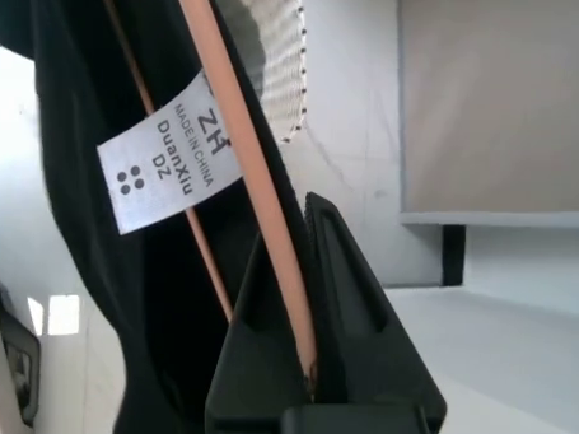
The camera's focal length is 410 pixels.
Looking at point x=285, y=60 and point x=482, y=124, the camera sits closer to point x=285, y=60.
Relative to the camera, point x=339, y=43 sits at a depth of 124.4cm.
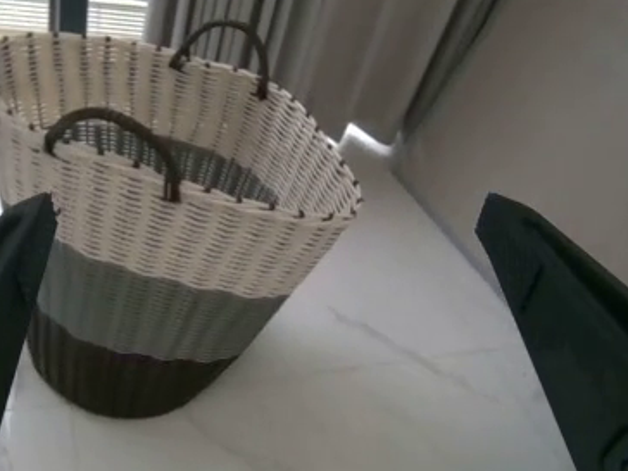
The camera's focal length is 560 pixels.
Looking at point x=363, y=280 and point x=85, y=292, the camera sits closer to point x=85, y=292.
Relative to the camera, point x=447, y=21 sits at a depth of 145.3cm.
